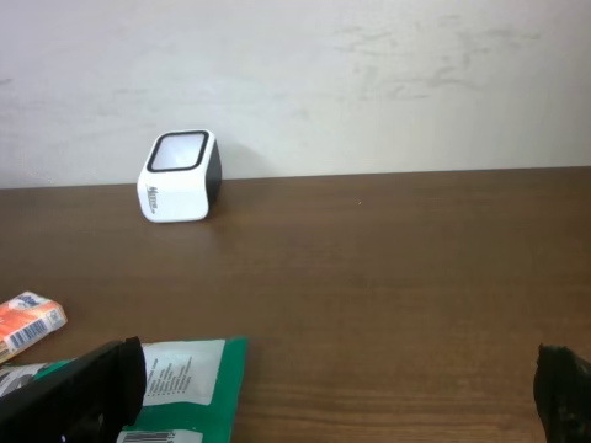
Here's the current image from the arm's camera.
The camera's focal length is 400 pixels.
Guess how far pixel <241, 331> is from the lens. 351 mm
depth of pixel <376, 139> 591 mm
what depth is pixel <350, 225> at 489 mm
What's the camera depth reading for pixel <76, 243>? 530 mm
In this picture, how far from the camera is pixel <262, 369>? 311 mm
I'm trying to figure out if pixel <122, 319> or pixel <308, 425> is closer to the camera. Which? pixel <308, 425>
